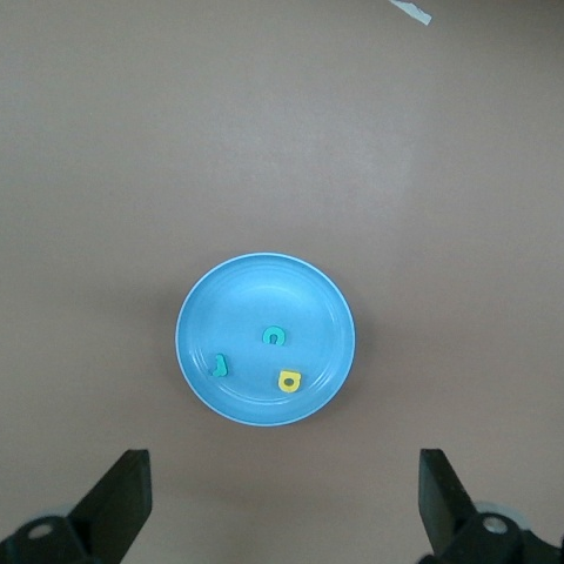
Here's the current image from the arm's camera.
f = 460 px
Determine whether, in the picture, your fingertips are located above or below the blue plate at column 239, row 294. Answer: In the picture, the fingertips are below the blue plate at column 239, row 294.
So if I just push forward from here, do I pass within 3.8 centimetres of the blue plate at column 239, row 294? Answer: no
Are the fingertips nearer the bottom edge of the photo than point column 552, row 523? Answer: No.
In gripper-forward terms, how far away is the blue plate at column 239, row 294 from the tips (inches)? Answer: 14.1 inches or so.
